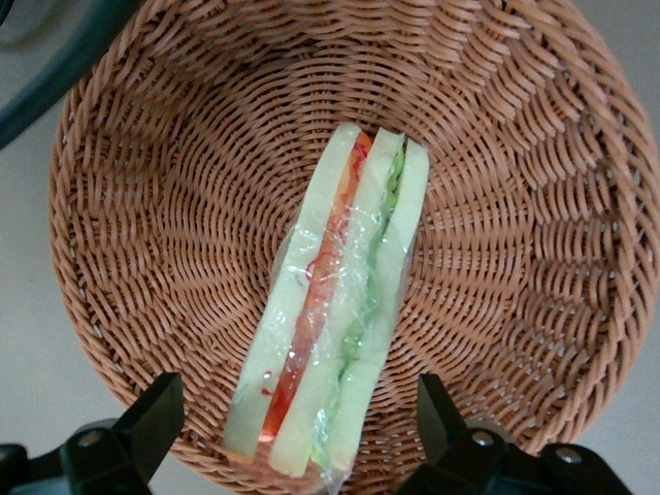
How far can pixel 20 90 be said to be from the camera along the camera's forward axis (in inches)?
9.98

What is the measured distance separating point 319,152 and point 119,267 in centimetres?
13.4

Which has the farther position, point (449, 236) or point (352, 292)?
point (449, 236)

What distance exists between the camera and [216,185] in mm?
232

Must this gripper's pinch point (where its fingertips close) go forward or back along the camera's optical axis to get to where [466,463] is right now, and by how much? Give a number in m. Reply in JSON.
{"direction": "back", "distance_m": 0.068}

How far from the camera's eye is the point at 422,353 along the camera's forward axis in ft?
0.772

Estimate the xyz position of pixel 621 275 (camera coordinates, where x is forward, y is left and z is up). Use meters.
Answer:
(0.168, -0.122, -0.010)

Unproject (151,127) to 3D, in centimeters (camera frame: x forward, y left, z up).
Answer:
(21.6, 9.9, 6.8)

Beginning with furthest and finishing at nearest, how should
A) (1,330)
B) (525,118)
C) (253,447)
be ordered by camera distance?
(1,330), (525,118), (253,447)

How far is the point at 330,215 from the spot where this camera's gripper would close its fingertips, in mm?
69

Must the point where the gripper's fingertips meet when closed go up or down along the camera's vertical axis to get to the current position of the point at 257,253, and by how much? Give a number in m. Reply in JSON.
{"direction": "up", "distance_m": 0.052}

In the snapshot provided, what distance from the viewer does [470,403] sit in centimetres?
22.3

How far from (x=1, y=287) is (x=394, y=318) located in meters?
0.297

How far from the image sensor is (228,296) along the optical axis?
246 mm

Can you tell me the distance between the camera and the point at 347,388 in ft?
0.500

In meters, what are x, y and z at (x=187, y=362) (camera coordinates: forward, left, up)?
(0.249, 0.091, -0.068)

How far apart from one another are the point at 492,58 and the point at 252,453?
0.196 m

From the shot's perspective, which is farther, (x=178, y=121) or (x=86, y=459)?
(x=178, y=121)

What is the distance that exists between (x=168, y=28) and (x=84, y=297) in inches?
5.80

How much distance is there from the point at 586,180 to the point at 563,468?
5.22 inches

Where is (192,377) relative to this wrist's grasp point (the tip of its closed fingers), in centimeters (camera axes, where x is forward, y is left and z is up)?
(8.4, 7.5, -2.5)

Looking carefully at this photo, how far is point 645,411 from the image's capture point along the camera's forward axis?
0.753 ft

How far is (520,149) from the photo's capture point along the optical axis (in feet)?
0.644

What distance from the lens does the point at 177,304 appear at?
24.9 centimetres

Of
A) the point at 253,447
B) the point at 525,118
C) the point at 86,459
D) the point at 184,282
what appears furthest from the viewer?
the point at 184,282

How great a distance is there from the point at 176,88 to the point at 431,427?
0.200m
